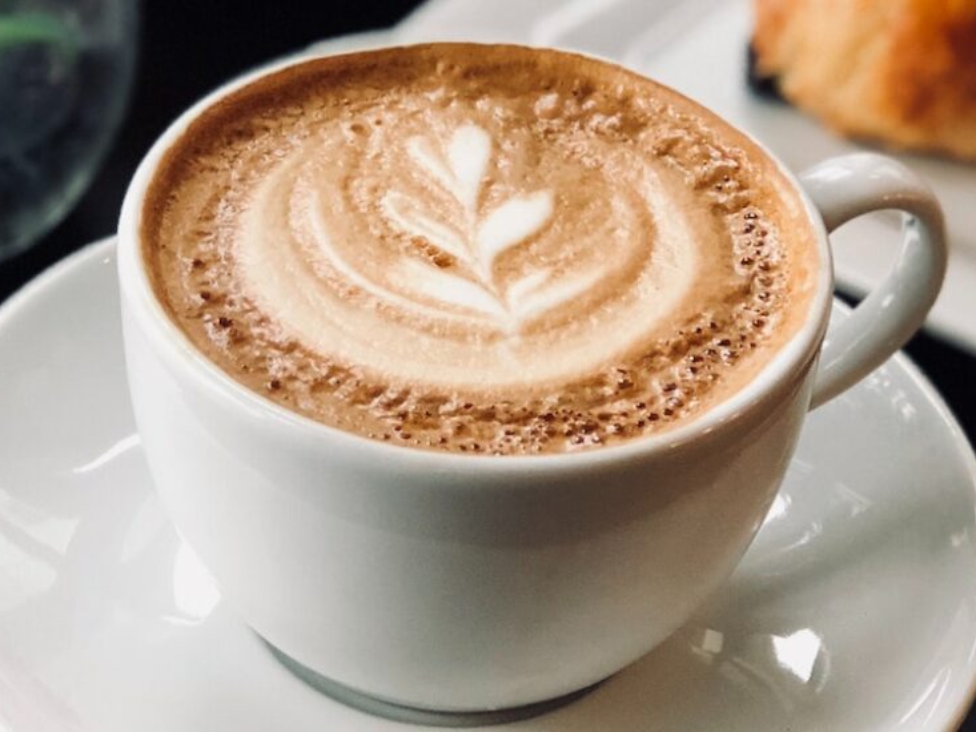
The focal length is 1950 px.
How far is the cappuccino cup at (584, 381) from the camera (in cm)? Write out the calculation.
Opposite edges: (119, 293), (940, 293)
True span: about 11.0 cm
Span in the image = 940 - 119 = 821 px
Depth = focal length * true span / span in the image = 1950 * 11.0 / 821 = 26.1 cm
